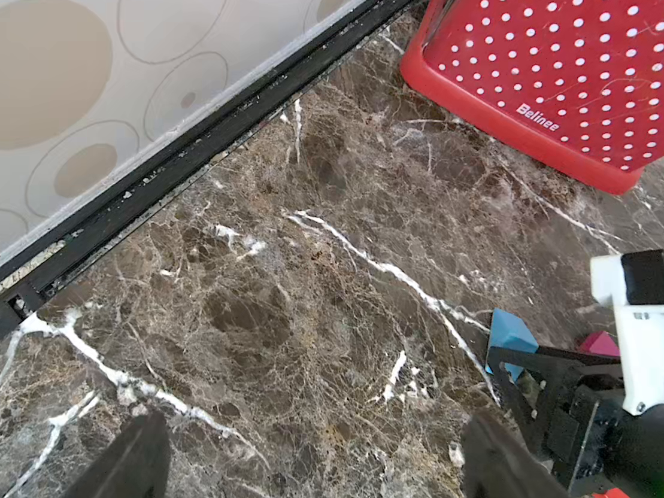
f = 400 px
- The small blue block @ column 510, row 334 - right of the hand or not?
= yes
- Suppose you drive the end effector forward by 12 cm. Would you still come up short of the small blue block @ column 510, row 334?
= yes
